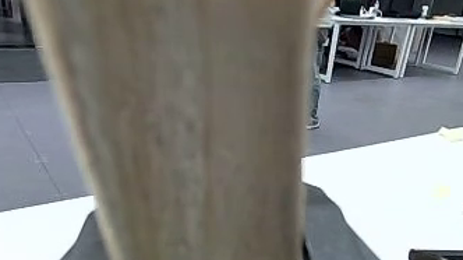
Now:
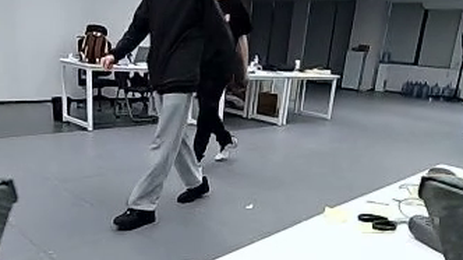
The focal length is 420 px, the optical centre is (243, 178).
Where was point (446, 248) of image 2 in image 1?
on the gripper
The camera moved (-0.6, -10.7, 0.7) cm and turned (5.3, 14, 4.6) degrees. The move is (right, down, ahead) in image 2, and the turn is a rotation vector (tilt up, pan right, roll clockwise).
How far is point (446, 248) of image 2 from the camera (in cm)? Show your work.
In image 1: it moves with the camera, so can't triangulate
Depth by eye ≈ 9.3 cm
